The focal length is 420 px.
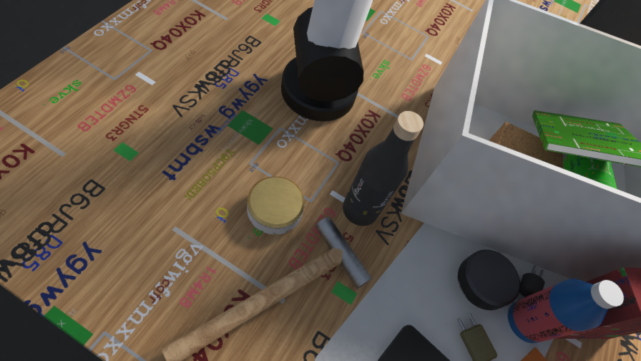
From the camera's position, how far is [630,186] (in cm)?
77.2

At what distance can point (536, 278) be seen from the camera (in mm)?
633

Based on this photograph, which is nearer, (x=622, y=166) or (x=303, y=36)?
(x=303, y=36)

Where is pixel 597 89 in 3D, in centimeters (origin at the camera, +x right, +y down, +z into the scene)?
(47.2, -15.6, 71.5)

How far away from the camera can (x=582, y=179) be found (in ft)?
1.609

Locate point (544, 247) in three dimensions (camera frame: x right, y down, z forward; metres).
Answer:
(0.334, 0.100, 0.627)

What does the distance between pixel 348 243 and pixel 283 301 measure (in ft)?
0.410

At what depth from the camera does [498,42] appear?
2.313 feet

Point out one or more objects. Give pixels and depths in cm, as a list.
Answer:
- can (275, 205): 61.4 cm
- bottle (563, 309): 51.8 cm
- hammer (275, 293): 56.1 cm

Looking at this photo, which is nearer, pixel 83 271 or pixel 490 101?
pixel 83 271

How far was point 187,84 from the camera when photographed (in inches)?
29.12

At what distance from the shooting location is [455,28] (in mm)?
937

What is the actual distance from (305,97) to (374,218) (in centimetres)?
24.2

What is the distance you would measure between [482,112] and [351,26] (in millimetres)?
359

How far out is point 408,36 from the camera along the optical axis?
2.944ft

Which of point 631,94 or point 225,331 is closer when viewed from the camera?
point 225,331

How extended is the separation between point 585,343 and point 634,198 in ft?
0.859

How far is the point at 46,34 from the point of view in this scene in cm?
187.0
